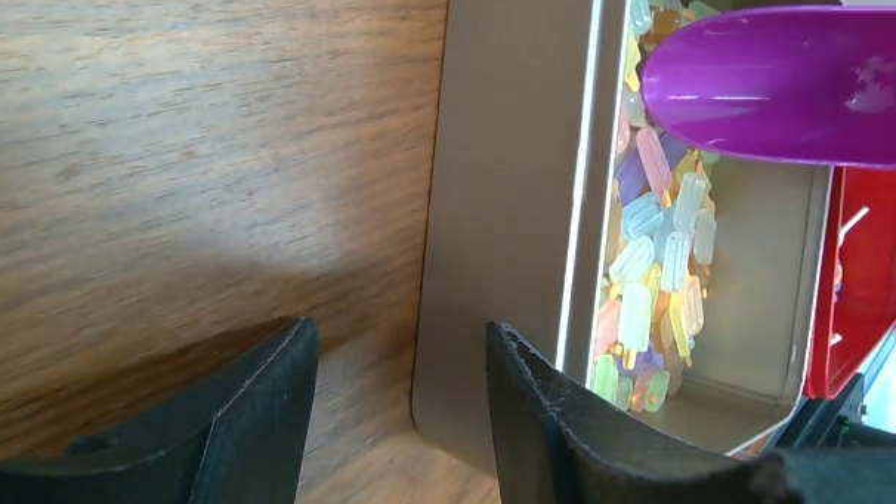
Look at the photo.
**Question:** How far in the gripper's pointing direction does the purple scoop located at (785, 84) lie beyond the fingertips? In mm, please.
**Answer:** Around 87 millimetres

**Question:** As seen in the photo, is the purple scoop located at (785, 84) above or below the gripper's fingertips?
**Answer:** Above

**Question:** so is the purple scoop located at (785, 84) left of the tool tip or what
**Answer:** No

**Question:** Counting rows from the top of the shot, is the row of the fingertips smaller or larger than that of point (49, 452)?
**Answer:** Smaller

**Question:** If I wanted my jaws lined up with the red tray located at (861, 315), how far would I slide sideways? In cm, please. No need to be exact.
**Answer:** Right by 31 centimetres

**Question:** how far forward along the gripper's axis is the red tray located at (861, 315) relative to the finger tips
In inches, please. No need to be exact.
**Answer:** Around 6 inches

